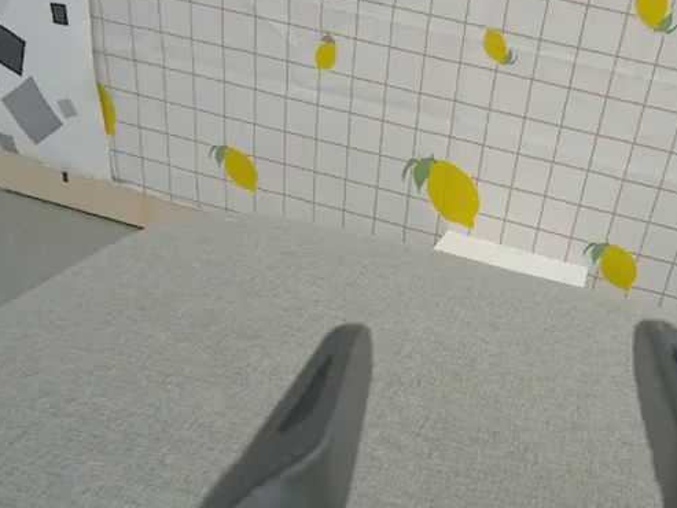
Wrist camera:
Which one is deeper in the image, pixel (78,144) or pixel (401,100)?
Pixel (78,144)
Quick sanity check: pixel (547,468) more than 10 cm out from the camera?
Yes
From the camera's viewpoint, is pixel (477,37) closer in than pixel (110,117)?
Yes
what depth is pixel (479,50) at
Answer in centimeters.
87.1 cm
